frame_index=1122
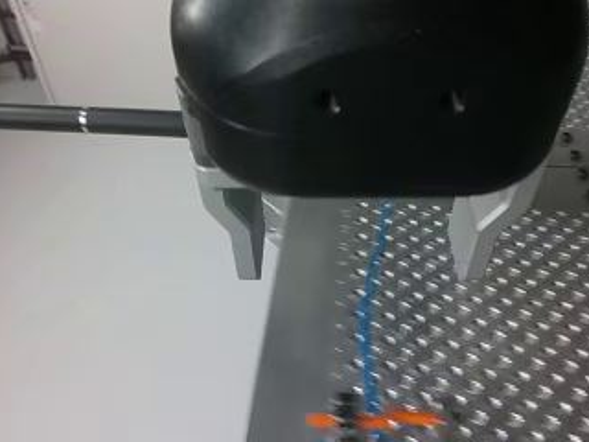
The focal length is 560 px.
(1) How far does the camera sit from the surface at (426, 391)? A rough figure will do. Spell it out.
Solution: Thirty-three centimetres.
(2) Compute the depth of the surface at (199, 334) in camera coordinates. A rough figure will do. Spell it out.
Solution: One hundred twenty-four centimetres.
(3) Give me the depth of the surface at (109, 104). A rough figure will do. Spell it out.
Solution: One hundred ninety-one centimetres.
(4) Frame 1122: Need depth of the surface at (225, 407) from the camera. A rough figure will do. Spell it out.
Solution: One hundred ten centimetres.
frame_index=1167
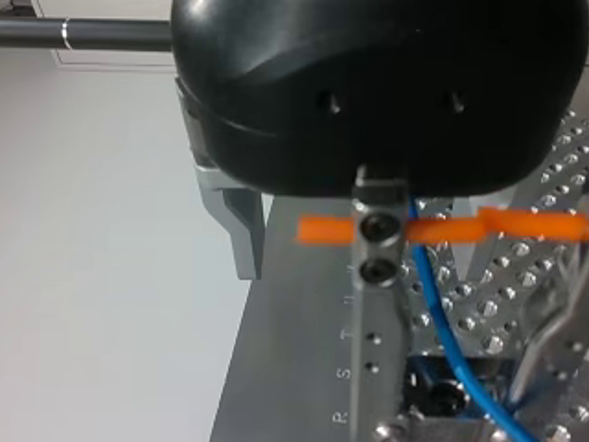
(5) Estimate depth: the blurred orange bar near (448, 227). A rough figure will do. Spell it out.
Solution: Six centimetres.
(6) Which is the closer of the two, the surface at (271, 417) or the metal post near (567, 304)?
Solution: The metal post near (567, 304).
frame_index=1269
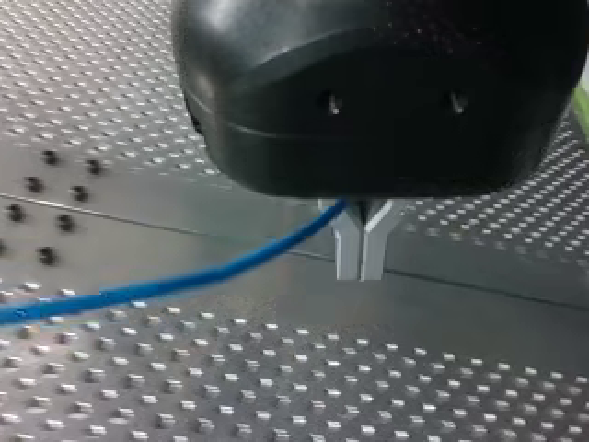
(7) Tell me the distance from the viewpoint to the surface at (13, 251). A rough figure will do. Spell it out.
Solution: Thirty-four centimetres.
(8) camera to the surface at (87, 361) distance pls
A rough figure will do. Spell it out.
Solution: Thirty centimetres.
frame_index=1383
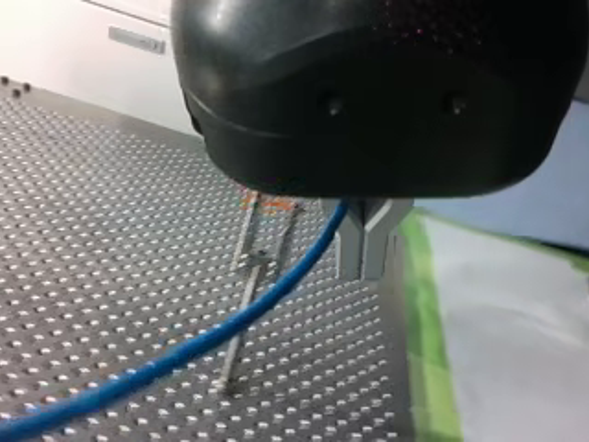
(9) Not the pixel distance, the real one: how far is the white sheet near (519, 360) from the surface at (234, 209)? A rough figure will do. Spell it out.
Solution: Thirty-six centimetres.
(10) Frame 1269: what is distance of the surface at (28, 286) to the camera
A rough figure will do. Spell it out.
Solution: Thirty-three centimetres.
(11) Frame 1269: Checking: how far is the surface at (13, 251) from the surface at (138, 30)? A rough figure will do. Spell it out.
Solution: Thirty-two centimetres.
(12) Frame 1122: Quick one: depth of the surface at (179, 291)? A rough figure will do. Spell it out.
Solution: One hundred thirty-three centimetres.
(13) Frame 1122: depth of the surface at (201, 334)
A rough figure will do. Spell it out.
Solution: One hundred twenty-four centimetres.
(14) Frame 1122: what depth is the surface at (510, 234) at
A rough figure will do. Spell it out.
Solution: Forty-three centimetres.
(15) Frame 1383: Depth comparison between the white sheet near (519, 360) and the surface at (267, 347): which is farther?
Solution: The white sheet near (519, 360).
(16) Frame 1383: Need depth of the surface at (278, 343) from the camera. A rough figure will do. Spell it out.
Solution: Forty-eight centimetres.
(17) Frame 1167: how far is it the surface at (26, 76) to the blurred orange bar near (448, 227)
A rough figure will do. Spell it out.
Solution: Two hundred seven centimetres.
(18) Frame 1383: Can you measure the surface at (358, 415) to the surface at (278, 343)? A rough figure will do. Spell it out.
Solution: Nine centimetres.
